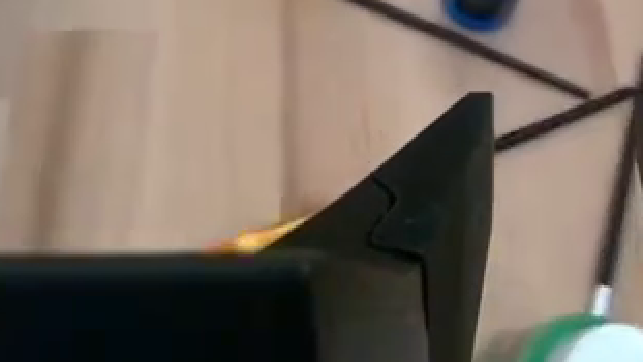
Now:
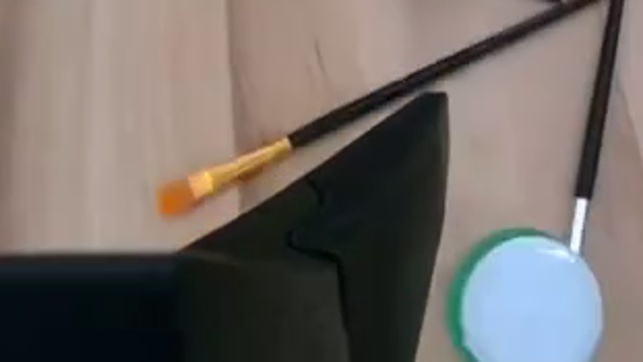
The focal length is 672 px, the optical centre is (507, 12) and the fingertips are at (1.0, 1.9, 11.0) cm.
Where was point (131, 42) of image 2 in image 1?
[188, 99]
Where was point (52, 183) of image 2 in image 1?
[101, 230]
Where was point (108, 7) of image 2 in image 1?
[168, 62]
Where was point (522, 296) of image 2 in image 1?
out of view
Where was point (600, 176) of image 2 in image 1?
[619, 267]
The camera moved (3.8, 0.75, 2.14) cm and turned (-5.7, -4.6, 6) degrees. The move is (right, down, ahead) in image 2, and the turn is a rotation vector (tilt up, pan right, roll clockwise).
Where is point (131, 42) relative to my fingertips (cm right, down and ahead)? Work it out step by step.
Match in image 1: (188, 99)
Lens distortion: small
Corrected for the turn = (188, 99) rotated by (5.7, 4.6, -6) degrees = (261, 59)
Shift in x = 261 - 131 = 130 px
Pixels from centre = 261 - 507 = -246 px
Depth = (focal length * move right - pixels from centre * move ahead) / shift = (672 * 3.8 - (-246) * 2.14) / 130 = (2553.6 - (-526.44)) / 130 = 3080.04 / 130 = 23.7 cm
Right of the camera = (x - centre x) * depth / focal length = (131 - 507) * 23.7 / 672 = -13.3 cm
Down from the camera = (y - centre y) * depth / focal length = (42 - 12) * 23.7 / 672 = 1.1 cm
From the fingertips = (right, down, depth) - fingertips = (-13.3, 1.1, 23.7) - (1.0, 1.9, 11.0) = (-14.3, -0.8, 12.7) cm
If I closed now, would that point be between the fingertips? no
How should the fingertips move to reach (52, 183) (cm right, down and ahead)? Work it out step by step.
Match in image 1: (101, 230)
Lens distortion: small
Corrected for the turn = (101, 230) rotated by (5.7, 4.6, -6) degrees = (201, 186)
Shift in x = 201 - 52 = 149 px
Pixels from centre = 201 - 507 = -306 px
Depth = (focal length * move right - pixels from centre * move ahead) / shift = (672 * 3.8 - (-306) * 2.14) / 149 = (2553.6 - (-654.84)) / 149 = 3208.44 / 149 = 21.5 cm
Right of the camera ~ -14.8 cm
Down from the camera ~ 5.5 cm
From the fingertips = (right, down, depth) - fingertips = (-14.8, 5.5, 21.5) - (1.0, 1.9, 11.0) = (-15.8, 3.6, 10.5) cm
If I closed now, would that point be between the fingertips? no
